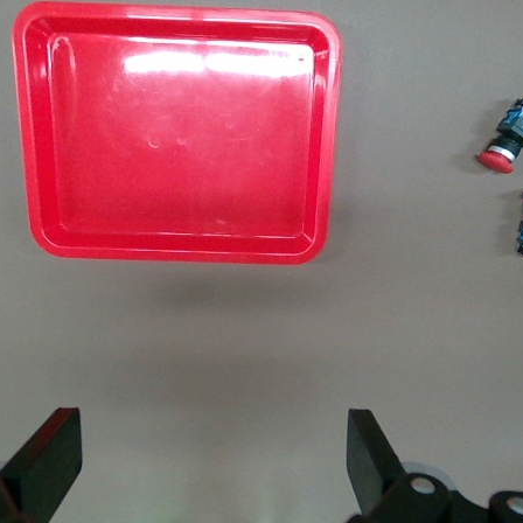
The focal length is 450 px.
**check: width of the red tray @ (179, 125) < 200 millimeters? Yes or no?**
No.

